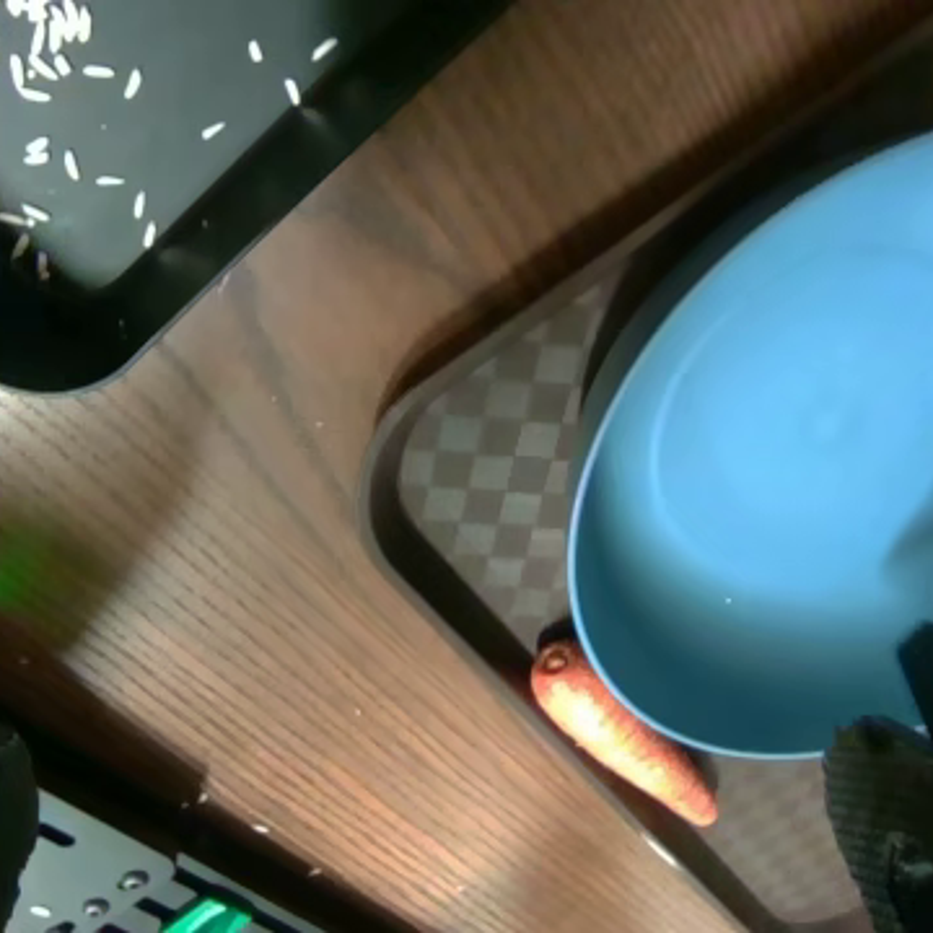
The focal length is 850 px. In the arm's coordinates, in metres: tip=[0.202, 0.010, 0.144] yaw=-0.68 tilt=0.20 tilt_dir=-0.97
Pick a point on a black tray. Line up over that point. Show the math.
Black tray: pixel (45, 338)
Spot straight below the gripper: (312, 319)
Gap right in the image ~ -0.063 m
Gap up in the image ~ 0.005 m, after correcting for the viewing angle (in raw pixels, the point is below the landing spot)
Image right, in the arm's axes = (cos(yaw), sin(yaw)) = (cos(-0.68), sin(-0.68)) = (0.778, -0.629)
Image up, in the arm's axes = (-sin(yaw), cos(yaw)) = (0.629, 0.778)
Move = gap right * image right + gap up * image up = -0.063 * (0.778, -0.629) + 0.005 * (0.629, 0.778) = (-0.046, 0.044) m
New position = tip + move = (0.202, 0.010) + (-0.046, 0.044) = (0.156, 0.054) m
Distance to move = sqrt((-0.046)**2 + 0.044**2) = 0.064 m
Lined up before moving (within 0.02 m)? 0.064 >= 0.02, so no
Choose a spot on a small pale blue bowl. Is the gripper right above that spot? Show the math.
Small pale blue bowl: pixel (921, 423)
Spot straight below the gripper: (312, 319)
Gap right in the image ~ 0.195 m
Gap up in the image ~ -0.043 m
Image right, in the arm's axes = (cos(yaw), sin(yaw)) = (cos(-0.68), sin(-0.68)) = (0.778, -0.629)
Image up, in the arm's axes = (-sin(yaw), cos(yaw)) = (0.629, 0.778)
Move = gap right * image right + gap up * image up = 0.195 * (0.778, -0.629) + (-0.043) * (0.629, 0.778) = (0.125, -0.156) m
New position = tip + move = (0.202, 0.010) + (0.125, -0.156) = (0.327, -0.146) m
Distance to move = sqrt(0.125**2 + (-0.156)**2) = 0.200 m
Lined up (within 0.02 m)? 0.200 >= 0.02, so no
